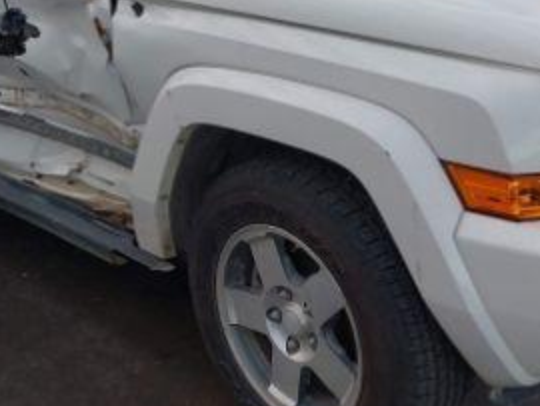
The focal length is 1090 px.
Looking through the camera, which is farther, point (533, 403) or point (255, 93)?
point (533, 403)

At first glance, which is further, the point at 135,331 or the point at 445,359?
the point at 135,331

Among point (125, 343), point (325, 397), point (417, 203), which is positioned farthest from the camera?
point (125, 343)

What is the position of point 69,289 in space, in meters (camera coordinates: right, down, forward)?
(-0.78, 0.33, 4.30)

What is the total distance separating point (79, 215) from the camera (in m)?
3.61

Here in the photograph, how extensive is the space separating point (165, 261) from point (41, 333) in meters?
0.88

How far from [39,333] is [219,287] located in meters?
1.15

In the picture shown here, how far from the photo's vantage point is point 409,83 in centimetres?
244

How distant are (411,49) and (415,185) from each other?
31cm

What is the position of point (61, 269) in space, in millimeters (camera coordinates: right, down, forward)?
(-851, 266, 4486)

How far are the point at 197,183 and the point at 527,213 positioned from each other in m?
1.04

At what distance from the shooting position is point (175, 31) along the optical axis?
2936 mm

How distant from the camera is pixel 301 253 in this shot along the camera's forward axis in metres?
2.97

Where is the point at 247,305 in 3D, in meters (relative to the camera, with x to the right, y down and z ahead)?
(-0.06, 0.28, 3.08)

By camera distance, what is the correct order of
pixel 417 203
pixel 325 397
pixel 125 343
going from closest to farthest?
pixel 417 203 < pixel 325 397 < pixel 125 343

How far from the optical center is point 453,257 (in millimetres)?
2455

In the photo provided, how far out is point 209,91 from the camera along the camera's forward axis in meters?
2.80

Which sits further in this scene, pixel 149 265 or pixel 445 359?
pixel 149 265

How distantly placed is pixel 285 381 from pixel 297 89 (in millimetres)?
885

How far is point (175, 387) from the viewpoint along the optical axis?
3.56 metres

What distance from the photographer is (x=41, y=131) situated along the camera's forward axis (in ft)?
12.1

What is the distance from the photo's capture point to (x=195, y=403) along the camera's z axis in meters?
3.47

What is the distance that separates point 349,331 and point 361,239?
0.44m
